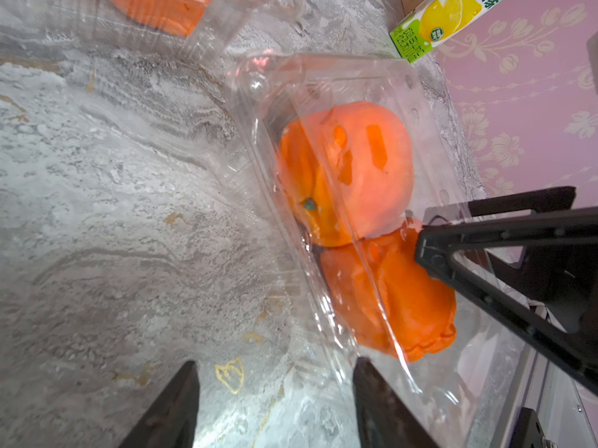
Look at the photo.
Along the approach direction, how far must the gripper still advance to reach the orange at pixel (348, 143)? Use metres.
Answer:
0.075 m
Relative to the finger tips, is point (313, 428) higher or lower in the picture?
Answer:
lower
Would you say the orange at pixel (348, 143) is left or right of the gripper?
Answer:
right
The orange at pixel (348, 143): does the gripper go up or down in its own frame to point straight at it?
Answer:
up
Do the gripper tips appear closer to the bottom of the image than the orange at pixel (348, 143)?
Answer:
yes
